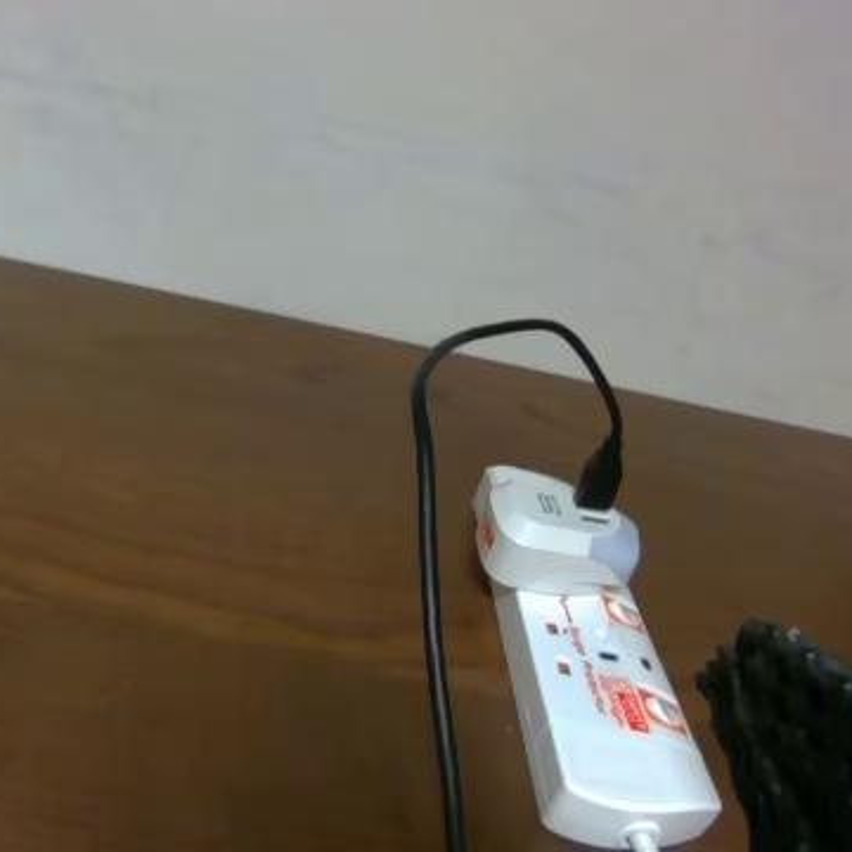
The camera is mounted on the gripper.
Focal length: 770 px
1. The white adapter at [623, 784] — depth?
Around 26.5cm
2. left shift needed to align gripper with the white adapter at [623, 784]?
Nope
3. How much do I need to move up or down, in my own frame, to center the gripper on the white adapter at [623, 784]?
15.3cm down
